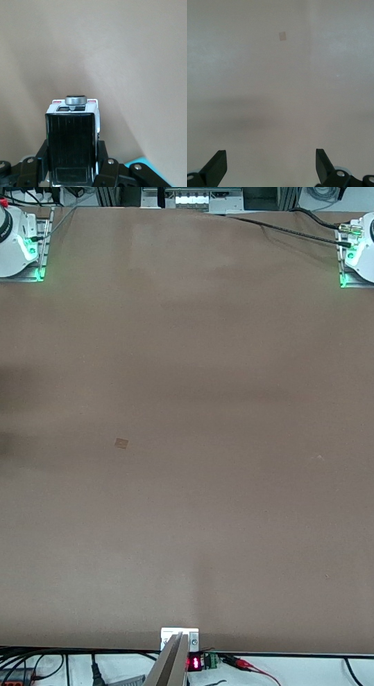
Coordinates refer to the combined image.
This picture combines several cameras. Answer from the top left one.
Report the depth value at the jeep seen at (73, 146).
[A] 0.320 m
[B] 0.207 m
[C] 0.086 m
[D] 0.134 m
[D] 0.134 m
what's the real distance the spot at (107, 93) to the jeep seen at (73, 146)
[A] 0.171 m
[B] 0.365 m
[A] 0.171 m
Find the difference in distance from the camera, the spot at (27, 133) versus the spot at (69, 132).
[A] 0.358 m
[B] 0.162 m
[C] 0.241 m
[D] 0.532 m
[B] 0.162 m
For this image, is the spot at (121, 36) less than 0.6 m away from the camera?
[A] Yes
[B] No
[A] Yes
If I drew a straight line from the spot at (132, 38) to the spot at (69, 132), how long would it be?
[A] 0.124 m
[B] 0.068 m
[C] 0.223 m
[C] 0.223 m
